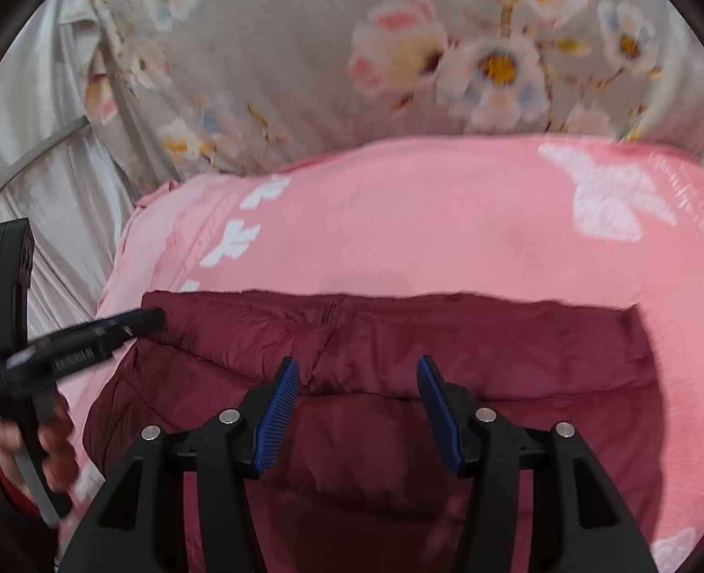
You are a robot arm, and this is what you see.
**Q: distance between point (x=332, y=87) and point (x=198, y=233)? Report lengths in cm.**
Around 37.4 centimeters.

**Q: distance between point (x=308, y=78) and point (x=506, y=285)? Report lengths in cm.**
Around 46.1 centimeters.

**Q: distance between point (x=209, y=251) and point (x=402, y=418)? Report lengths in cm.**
Around 45.2 centimeters.

